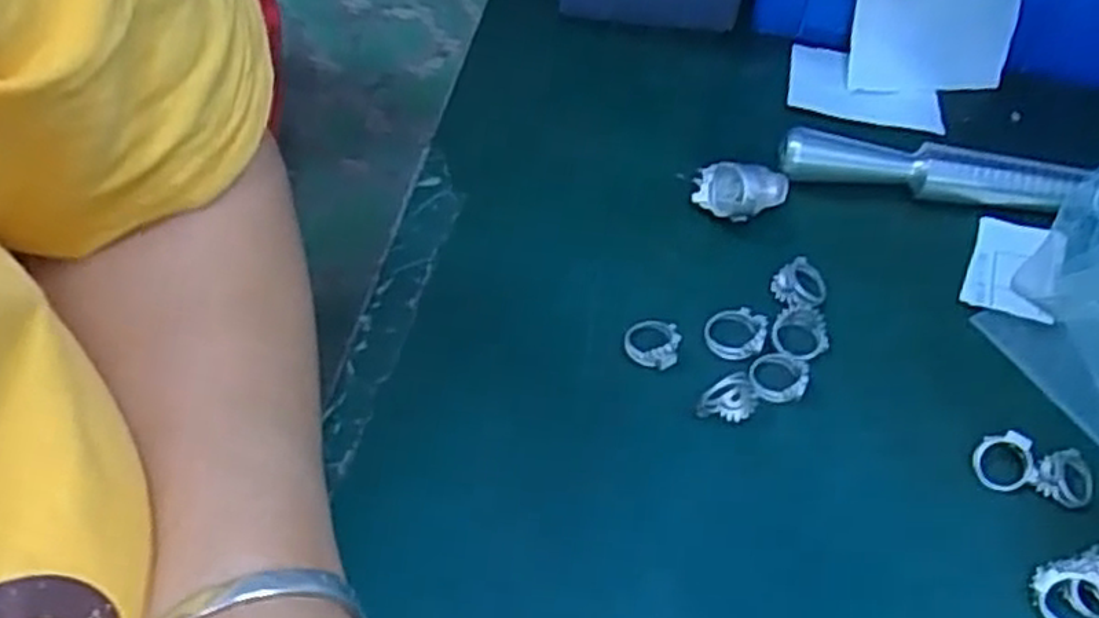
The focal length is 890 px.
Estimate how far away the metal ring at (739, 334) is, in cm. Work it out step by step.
Endpoints: (703, 333), (767, 333)
True size ≈ 2.5 cm
Apparent size = 767 - 703 = 64 px
Depth = focal length · true size / apparent size = 890 · 2.5 / 64 = 34.8 cm
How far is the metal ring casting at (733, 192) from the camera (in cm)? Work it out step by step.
Endpoints: (692, 185), (787, 198)
True size ≈ 4.0 cm
Apparent size = √((787 - 692)² + (198 - 185)²) = 96 px
Depth = focal length · true size / apparent size = 890 · 4.0 / 96 = 37.1 cm
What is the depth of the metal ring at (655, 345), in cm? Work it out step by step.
Endpoints: (622, 345), (680, 345)
True size ≈ 2.3 cm
Apparent size = 680 - 622 = 58 px
Depth = focal length · true size / apparent size = 890 · 2.3 / 58 = 35.3 cm
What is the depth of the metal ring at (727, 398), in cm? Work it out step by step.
Endpoints: (695, 406), (758, 406)
True size ≈ 2.4 cm
Apparent size = 758 - 695 = 63 px
Depth = focal length · true size / apparent size = 890 · 2.4 / 63 = 33.9 cm
